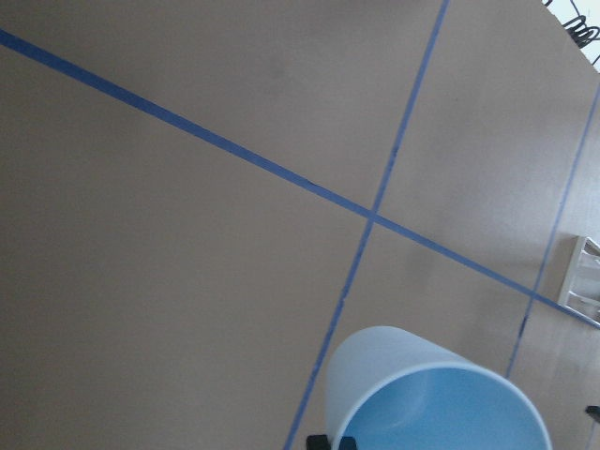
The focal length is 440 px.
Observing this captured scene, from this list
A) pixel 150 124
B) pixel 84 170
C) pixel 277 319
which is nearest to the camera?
pixel 84 170

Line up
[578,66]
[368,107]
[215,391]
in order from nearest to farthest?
1. [215,391]
2. [368,107]
3. [578,66]

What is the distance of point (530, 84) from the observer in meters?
0.655

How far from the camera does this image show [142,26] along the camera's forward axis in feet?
1.175

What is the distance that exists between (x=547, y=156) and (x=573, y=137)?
85 millimetres

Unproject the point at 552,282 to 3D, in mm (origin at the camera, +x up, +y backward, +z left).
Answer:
(-96, -762, -441)

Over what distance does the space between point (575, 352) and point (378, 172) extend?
630mm

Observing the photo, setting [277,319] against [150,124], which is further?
[277,319]

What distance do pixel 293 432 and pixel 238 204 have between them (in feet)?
0.880

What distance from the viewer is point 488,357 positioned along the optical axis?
0.686 m

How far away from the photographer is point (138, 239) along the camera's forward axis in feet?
1.239

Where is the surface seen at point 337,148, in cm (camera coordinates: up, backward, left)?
(8.7, -47.9, -4.1)

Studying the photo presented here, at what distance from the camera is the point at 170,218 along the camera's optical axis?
39.0cm

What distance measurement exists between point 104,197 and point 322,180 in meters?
0.218

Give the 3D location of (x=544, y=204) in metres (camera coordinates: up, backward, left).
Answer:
(0.037, -0.716, -0.401)

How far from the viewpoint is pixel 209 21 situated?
1.270ft

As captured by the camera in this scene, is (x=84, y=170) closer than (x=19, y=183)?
No

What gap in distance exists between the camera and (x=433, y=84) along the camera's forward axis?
1.792 ft

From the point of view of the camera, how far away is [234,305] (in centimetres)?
43.4

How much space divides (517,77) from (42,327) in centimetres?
66.7

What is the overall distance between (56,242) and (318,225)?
0.824 feet

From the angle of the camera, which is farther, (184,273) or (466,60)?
(466,60)

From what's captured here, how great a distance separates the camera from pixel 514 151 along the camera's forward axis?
0.654 m
